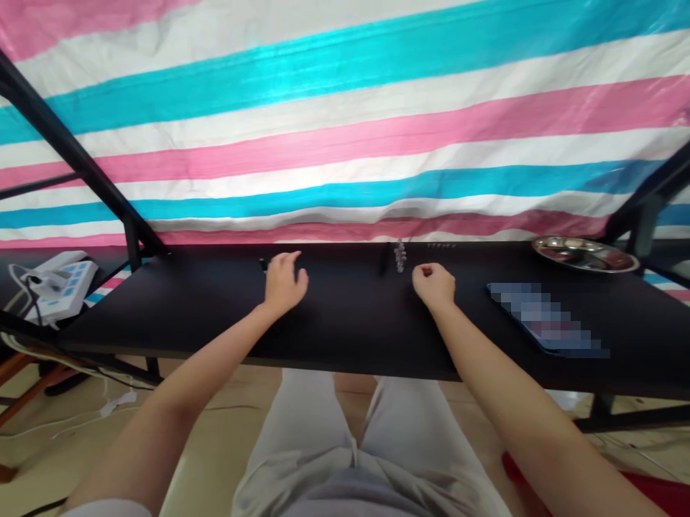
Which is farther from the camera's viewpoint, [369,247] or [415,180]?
[369,247]

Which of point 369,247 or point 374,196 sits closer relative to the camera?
point 374,196

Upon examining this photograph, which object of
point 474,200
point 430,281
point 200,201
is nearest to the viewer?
point 430,281

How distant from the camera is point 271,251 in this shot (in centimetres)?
71.9

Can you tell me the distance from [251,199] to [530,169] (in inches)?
20.93

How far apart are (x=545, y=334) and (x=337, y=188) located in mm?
489

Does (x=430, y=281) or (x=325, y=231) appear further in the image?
(x=325, y=231)

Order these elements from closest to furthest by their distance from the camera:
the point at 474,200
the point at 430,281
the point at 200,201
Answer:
the point at 430,281, the point at 200,201, the point at 474,200

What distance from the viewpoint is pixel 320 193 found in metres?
0.500

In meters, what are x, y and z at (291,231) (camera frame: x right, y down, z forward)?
(-0.147, -0.097, 0.599)

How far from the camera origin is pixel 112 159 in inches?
15.88

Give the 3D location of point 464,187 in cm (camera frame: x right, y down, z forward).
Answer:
(23.3, -19.0, 51.7)

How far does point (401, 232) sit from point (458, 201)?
5.48 inches

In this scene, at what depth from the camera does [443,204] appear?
547mm

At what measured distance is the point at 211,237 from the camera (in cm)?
58.9

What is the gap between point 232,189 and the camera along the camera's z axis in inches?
17.71

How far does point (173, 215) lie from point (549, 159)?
2.600ft

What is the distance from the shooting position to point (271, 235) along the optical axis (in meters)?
0.598

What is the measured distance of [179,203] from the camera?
496 mm

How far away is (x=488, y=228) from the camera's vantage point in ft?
1.976

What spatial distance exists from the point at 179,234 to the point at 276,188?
379 millimetres

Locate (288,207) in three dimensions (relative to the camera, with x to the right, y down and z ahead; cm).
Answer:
(-13.7, -16.1, 53.0)

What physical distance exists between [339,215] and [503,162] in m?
0.311
